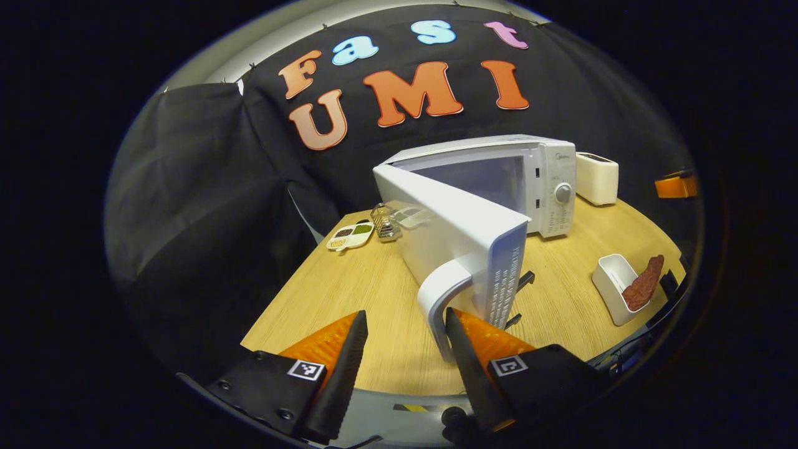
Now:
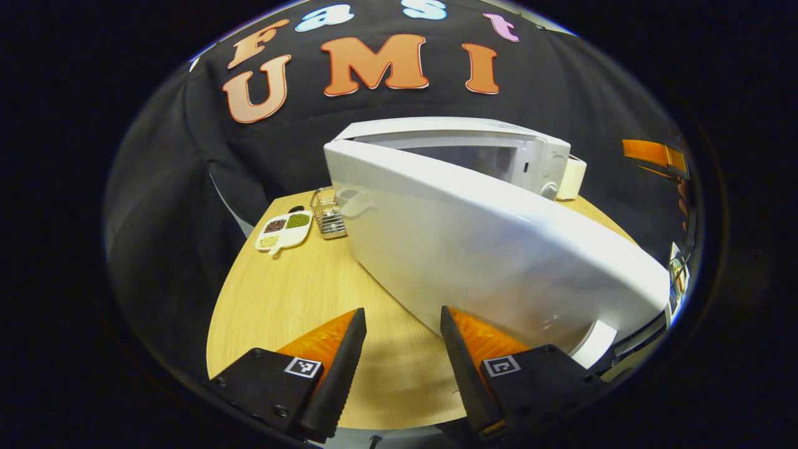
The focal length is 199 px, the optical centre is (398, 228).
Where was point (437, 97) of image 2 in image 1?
[473, 119]
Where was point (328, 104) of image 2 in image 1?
[383, 133]
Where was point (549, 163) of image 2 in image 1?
[554, 165]
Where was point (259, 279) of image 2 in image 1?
[324, 269]
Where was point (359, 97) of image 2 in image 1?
[407, 126]
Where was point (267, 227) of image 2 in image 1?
[337, 233]
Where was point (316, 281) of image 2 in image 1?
[368, 271]
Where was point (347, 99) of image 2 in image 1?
[398, 129]
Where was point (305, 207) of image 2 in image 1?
[369, 220]
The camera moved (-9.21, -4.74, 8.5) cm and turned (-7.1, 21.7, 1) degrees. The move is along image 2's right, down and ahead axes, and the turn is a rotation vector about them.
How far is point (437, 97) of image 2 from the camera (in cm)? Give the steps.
Match in image 1: (473, 119)
Lens distortion: too large to triangulate
Depth by eye ≈ 55.4 cm
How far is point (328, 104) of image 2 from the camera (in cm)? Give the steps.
Match in image 1: (383, 133)
Lens distortion: too large to triangulate
Depth by eye ≈ 52.2 cm
